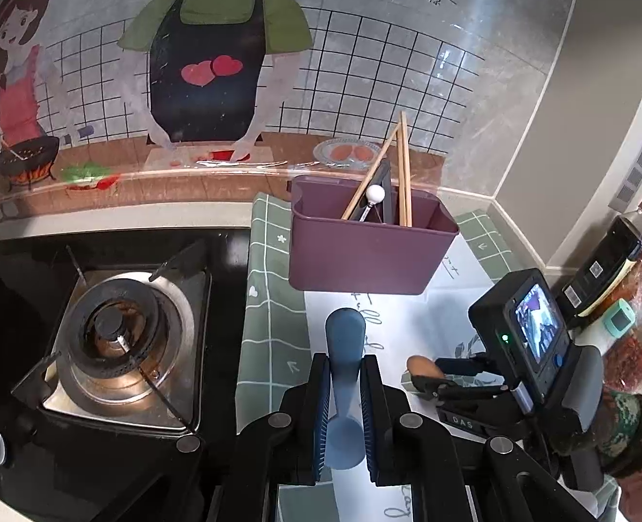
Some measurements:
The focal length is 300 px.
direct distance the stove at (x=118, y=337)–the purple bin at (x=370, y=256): 28 centimetres
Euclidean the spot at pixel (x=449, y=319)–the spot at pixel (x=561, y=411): 23 centimetres
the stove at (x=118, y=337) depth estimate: 23 centimetres
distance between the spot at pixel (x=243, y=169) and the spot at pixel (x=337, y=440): 41 centimetres
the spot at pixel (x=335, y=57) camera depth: 34 centimetres
